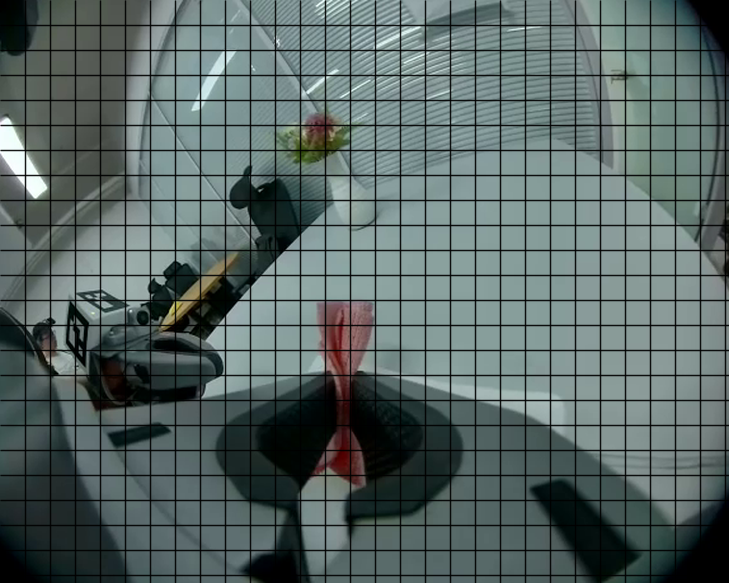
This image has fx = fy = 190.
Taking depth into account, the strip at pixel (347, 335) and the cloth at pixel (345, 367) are 17 mm apart.
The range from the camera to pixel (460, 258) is 258 mm.
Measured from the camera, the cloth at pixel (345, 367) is 98 mm away.
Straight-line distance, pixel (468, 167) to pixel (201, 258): 3209 mm.
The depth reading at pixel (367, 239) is 438 mm.
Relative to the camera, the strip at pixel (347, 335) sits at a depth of 100 mm.
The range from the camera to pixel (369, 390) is 86 mm.
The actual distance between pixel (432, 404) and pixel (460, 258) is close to 236 mm.
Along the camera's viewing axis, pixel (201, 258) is 2208 mm out.
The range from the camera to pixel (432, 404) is 71 mm.
